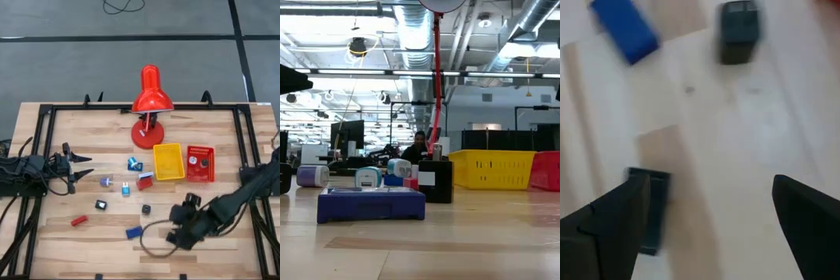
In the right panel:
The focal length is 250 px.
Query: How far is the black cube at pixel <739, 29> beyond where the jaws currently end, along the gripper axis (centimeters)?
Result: For the fingertips to be even with the black cube at pixel <739, 29>, the arm must advance 9.4 centimeters.
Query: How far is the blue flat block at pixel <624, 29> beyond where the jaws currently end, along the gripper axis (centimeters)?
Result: For the fingertips to be even with the blue flat block at pixel <624, 29>, the arm must advance 12.5 centimeters.
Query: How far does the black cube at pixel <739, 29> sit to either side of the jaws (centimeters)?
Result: The horizontal offset in the image from the tool tip to the black cube at pixel <739, 29> is 2.4 centimeters right.
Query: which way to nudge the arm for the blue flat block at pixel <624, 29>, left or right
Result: With the gripper as reference, the blue flat block at pixel <624, 29> sits to the left.
